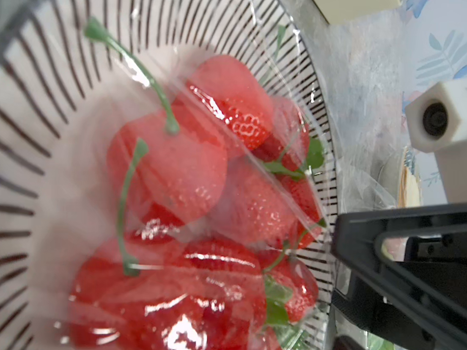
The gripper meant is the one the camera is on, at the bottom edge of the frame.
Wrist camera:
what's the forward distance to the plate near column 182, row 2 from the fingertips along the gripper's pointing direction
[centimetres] About 6.8 centimetres along the axis.
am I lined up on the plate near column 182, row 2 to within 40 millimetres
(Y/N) N
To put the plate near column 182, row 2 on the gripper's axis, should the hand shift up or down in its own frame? Go up.
